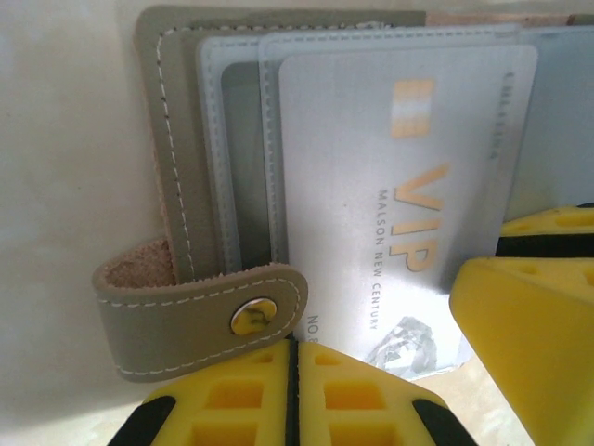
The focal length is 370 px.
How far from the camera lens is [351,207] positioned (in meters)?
0.080

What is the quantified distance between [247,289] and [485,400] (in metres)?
0.131

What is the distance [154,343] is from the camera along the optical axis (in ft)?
0.219

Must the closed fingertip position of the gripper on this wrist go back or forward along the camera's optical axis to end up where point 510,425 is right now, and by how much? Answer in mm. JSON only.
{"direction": "forward", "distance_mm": 69}

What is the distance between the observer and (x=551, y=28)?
82 mm

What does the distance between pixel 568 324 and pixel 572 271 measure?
0.60 inches

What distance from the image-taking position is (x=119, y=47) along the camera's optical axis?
6.3 cm

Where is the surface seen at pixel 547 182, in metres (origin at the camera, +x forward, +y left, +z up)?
(0.104, -0.074, 0.013)

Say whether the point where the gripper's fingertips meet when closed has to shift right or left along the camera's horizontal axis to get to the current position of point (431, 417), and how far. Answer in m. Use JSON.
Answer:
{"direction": "right", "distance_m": 0.022}

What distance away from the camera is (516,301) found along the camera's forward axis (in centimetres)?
7.3

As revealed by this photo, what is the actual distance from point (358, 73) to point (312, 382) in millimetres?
59

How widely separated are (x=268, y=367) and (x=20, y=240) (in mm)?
54

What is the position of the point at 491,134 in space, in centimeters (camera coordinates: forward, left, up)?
(8.2, -4.5, 2.1)

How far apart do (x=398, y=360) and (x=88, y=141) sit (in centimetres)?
9.3

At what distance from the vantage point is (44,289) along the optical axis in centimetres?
7.2

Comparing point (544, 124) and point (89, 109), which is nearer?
point (89, 109)

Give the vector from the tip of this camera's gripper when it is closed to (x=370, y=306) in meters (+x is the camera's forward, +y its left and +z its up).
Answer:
(-0.002, -0.019, 0.014)

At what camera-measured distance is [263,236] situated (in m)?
0.079

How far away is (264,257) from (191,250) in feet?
0.052

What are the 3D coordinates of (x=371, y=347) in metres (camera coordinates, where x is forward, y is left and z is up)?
(0.098, -0.022, -0.033)

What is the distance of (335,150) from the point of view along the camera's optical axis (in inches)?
2.90

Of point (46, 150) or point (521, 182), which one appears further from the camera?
point (521, 182)

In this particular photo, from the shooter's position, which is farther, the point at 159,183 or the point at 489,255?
the point at 489,255

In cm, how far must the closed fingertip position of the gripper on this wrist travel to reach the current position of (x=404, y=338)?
3.1

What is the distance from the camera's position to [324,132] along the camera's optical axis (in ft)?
0.235
